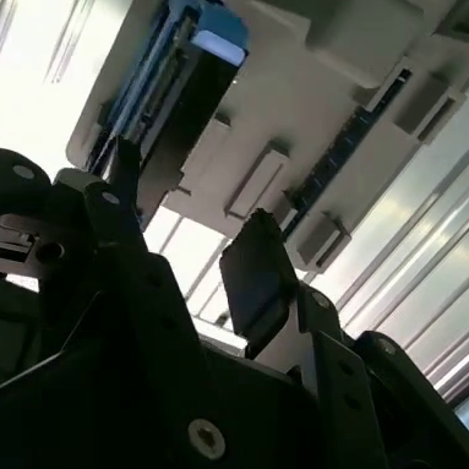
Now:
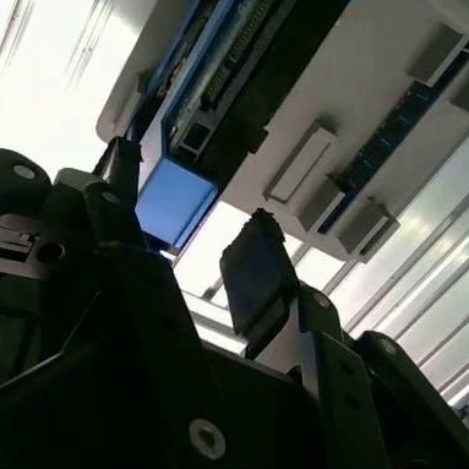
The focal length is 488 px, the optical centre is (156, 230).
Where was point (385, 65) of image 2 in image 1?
[330, 91]
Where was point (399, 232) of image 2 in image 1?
[353, 244]
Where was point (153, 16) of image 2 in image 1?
[115, 47]
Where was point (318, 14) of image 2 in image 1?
[216, 75]
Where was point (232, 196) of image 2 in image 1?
[194, 214]
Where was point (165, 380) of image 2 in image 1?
on the gripper
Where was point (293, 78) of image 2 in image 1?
[200, 128]
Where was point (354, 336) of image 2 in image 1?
hidden
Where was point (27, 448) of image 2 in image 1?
on the gripper
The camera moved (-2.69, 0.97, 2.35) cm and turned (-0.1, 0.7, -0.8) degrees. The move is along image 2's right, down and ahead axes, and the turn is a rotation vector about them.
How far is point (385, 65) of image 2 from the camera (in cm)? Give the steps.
Match in image 1: (330, 91)
Lens distortion: small
Corrected for the turn = (330, 91) rotated by (0.1, -0.7, 0.8) degrees = (325, 93)
Disparity in x = 325 − 385 = -60 px
Pixels from centre = 325 − 156 = 169 px
Depth = (focal length × move right − pixels from centre × move ahead) ÷ disparity = (488 × (-2.69) − 169 × 2.35) ÷ (-60) = (-1312.72 − 397.15) ÷ (-60) = -1709.87 ÷ (-60) = 28.5 cm
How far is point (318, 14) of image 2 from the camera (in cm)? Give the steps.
Match in image 1: (216, 75)
Lens distortion: small
Corrected for the turn = (216, 75) rotated by (0.1, -0.7, 0.8) degrees = (212, 75)
Disparity in x = 212 − 318 = -106 px
Pixels from centre = 212 − 156 = 56 px
Depth = (focal length × move right − pixels from centre × move ahead) ÷ disparity = (488 × (-2.69) − 56 × 2.35) ÷ (-106) = (-1312.72 − 131.6) ÷ (-106) = -1444.32 ÷ (-106) = 13.6 cm
